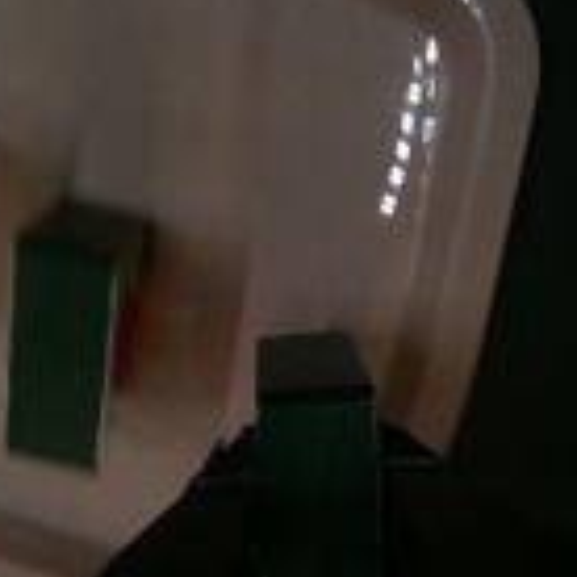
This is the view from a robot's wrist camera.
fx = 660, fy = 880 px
Measured from the camera, the point at (35, 173) is 174 mm away.
From where the picture was taken, the pink tray at (160, 94) is about 170 mm away.
The point at (353, 487) appears at a camera distance of 103 mm.
